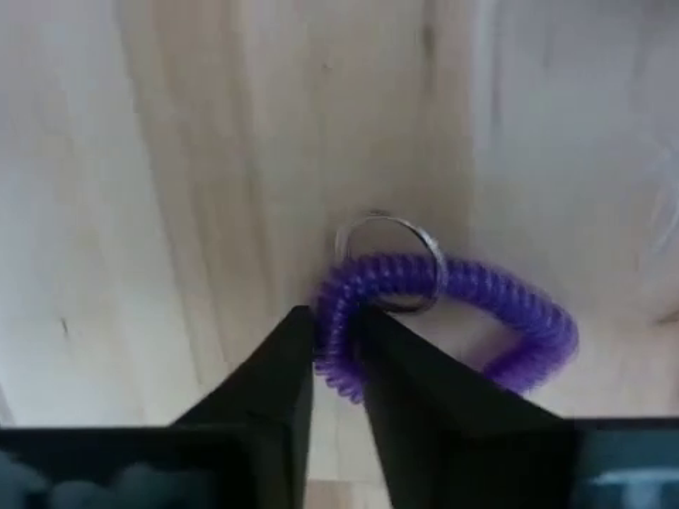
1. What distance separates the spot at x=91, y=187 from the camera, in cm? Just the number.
9.9
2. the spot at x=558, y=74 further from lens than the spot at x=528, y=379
No.
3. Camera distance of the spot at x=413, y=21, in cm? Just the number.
8.0
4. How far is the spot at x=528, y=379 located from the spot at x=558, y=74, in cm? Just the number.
6.2
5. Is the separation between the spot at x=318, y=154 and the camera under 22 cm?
Yes.
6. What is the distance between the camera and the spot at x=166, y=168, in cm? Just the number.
9.6
